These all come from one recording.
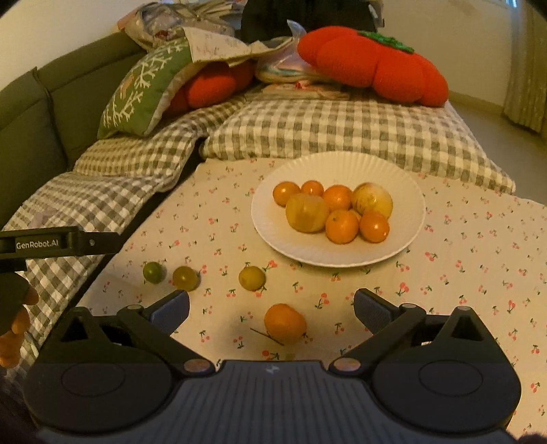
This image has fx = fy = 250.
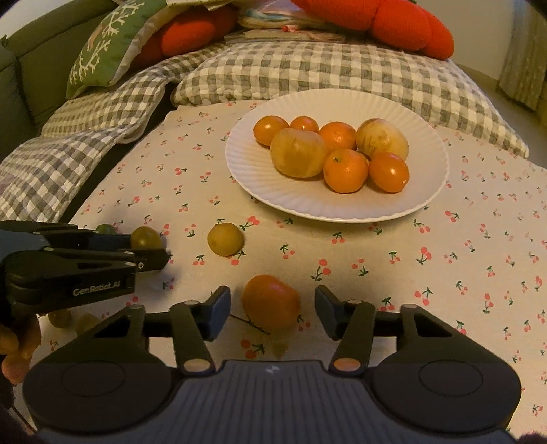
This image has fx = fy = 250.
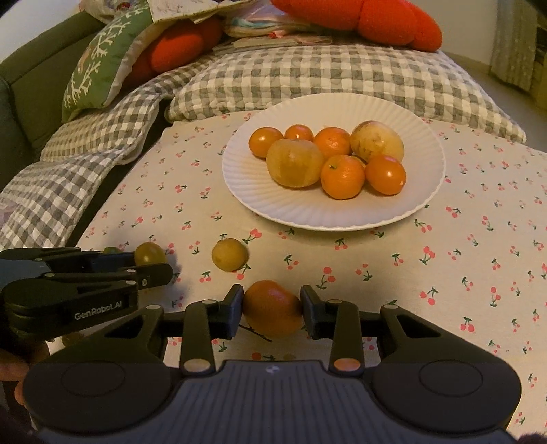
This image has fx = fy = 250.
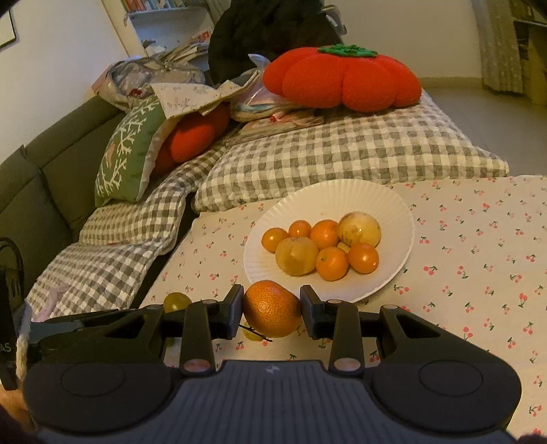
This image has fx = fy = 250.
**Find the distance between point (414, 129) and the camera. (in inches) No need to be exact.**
14 inches.

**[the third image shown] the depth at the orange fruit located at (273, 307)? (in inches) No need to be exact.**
5 inches.

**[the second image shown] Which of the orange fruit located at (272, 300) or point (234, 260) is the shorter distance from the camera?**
The orange fruit located at (272, 300).

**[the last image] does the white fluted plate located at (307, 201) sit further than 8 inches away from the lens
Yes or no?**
Yes.

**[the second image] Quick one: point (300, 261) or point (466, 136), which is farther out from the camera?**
Point (466, 136).

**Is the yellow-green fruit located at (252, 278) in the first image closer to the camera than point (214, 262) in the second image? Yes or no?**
No.

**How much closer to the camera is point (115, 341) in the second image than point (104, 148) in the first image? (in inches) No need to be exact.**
21 inches.

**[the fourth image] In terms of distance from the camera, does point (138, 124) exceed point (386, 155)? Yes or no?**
Yes.

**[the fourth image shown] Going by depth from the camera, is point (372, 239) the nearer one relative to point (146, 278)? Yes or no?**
Yes.

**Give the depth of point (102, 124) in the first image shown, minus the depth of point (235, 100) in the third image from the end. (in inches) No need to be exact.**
8 inches.

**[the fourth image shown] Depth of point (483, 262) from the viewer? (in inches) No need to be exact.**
9 inches.

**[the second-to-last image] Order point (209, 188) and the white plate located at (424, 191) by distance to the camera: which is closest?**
The white plate located at (424, 191).

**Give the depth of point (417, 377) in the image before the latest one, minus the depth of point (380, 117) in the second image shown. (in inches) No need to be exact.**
-8 inches.

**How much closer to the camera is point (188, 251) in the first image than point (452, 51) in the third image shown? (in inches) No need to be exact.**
37 inches.

